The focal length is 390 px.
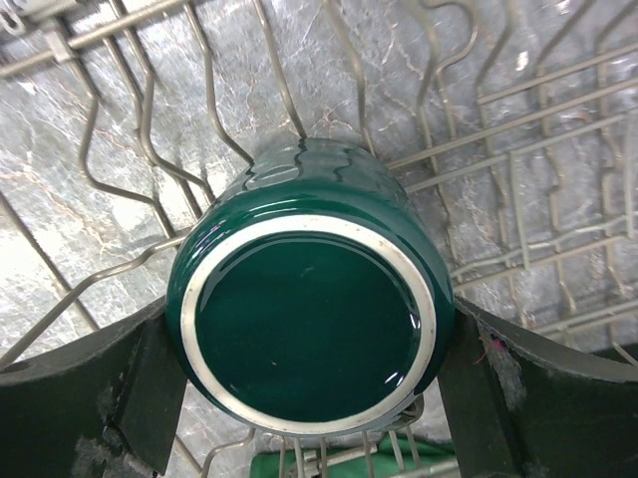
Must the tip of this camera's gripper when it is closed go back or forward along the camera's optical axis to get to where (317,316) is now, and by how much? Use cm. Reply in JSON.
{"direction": "back", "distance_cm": 4.3}

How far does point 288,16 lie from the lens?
0.174m

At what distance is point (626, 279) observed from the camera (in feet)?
0.786

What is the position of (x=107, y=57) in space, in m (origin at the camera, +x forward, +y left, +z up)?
(0.176, 0.096, 0.084)

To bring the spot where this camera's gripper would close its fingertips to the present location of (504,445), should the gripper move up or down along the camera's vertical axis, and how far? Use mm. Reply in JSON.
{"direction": "down", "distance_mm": 25}

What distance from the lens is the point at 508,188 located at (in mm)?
212

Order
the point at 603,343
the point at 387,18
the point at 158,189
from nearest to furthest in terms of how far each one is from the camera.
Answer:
1. the point at 387,18
2. the point at 158,189
3. the point at 603,343

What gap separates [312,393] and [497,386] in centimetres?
5.1

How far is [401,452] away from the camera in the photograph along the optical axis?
0.267 m

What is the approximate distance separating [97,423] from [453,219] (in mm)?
190

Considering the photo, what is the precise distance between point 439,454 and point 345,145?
0.236m

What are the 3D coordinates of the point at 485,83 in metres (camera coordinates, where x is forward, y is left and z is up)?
(0.189, -0.082, 0.077)

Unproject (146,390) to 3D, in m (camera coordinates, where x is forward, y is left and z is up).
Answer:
(0.099, 0.044, -0.039)

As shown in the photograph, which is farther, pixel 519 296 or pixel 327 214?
pixel 519 296

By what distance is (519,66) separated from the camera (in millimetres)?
187

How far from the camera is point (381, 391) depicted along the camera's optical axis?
112mm

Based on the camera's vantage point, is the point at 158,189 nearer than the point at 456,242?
Yes

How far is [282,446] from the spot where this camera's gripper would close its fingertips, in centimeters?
18.4

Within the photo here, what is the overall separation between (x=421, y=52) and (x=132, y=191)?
16.0 cm

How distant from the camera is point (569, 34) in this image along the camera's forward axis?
7.17 inches

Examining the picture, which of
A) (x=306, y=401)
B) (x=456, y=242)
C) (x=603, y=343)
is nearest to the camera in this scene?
(x=306, y=401)

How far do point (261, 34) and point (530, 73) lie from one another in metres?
0.131

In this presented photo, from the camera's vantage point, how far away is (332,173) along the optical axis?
0.368 ft

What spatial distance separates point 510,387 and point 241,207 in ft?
0.242

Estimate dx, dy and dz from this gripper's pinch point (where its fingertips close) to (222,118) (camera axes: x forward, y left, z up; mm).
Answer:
(41, 44, 80)

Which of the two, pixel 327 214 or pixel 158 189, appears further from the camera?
pixel 158 189

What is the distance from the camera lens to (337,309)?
104mm
